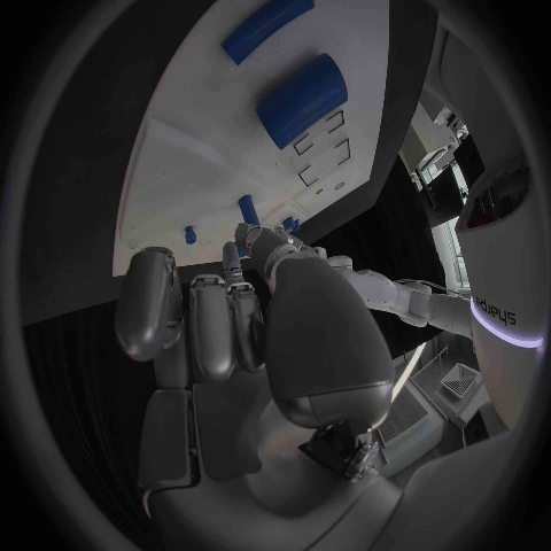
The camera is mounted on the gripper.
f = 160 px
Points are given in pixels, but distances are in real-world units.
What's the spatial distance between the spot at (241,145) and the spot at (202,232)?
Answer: 4.3in
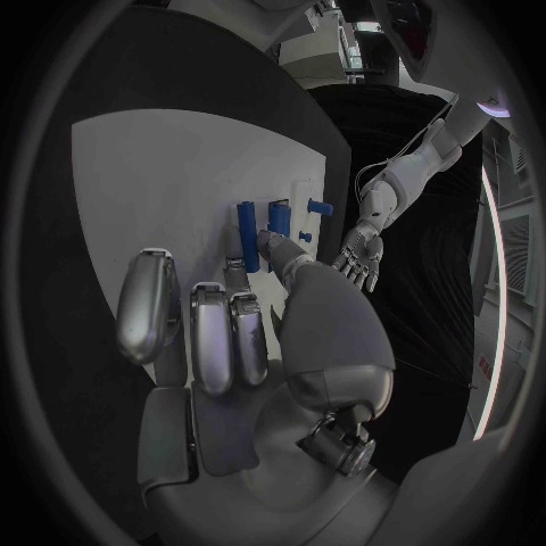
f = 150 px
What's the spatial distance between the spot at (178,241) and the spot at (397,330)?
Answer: 43.8in
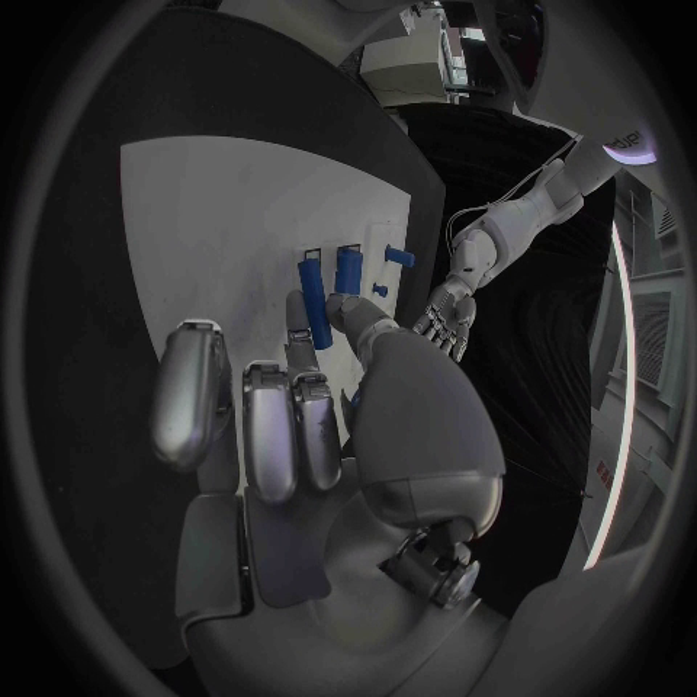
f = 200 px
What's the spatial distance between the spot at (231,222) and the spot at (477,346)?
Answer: 42.0in
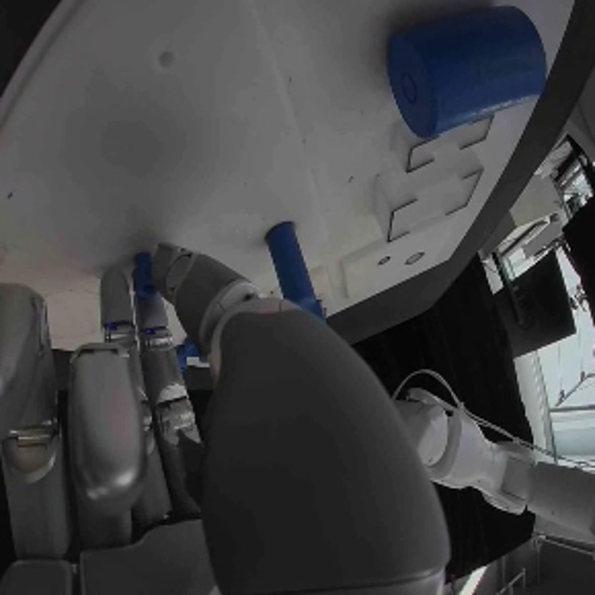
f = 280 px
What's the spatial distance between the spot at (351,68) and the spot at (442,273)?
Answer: 16.7in
